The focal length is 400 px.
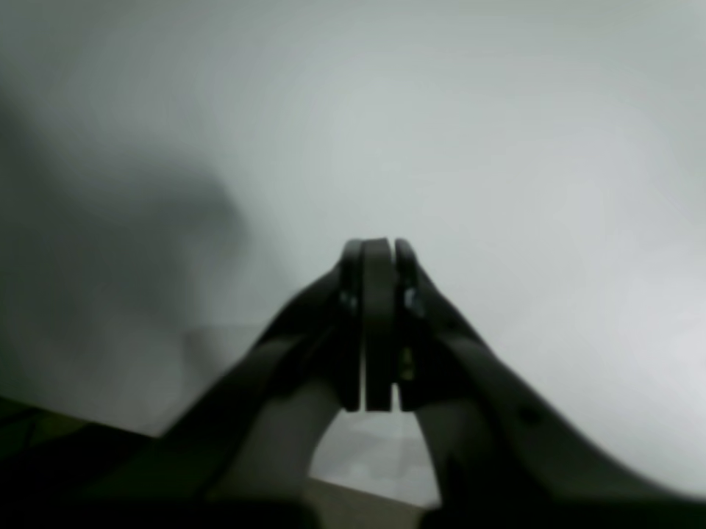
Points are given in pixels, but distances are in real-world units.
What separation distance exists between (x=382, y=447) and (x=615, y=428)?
11.3 centimetres

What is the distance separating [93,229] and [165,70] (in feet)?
0.35

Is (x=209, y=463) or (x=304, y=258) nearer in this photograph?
(x=209, y=463)

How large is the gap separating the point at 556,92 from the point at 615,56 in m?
0.03

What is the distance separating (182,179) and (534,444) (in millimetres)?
233

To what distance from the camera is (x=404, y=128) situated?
0.652 feet

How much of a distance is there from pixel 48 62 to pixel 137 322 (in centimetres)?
17.6

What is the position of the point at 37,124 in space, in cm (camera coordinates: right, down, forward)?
(-20.3, -9.0, 26.6)

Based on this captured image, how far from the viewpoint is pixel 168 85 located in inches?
9.36

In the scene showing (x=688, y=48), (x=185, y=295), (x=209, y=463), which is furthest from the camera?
(x=185, y=295)

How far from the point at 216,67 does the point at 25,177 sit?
15.4 centimetres

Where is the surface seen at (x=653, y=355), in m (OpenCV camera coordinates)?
(0.136, 0.041, 0.172)

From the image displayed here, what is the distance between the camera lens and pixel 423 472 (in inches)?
8.00

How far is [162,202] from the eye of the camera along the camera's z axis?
0.791ft

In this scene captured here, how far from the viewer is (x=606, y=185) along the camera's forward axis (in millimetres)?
176

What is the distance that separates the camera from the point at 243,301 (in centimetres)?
22.9

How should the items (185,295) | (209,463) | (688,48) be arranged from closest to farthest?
1. (209,463)
2. (688,48)
3. (185,295)

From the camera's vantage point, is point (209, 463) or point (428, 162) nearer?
point (209, 463)

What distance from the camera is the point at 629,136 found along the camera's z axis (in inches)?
6.82

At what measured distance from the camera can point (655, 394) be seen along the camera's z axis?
0.17 metres

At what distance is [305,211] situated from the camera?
216 mm

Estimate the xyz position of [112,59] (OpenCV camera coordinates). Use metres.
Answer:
(-0.145, -0.124, 0.248)
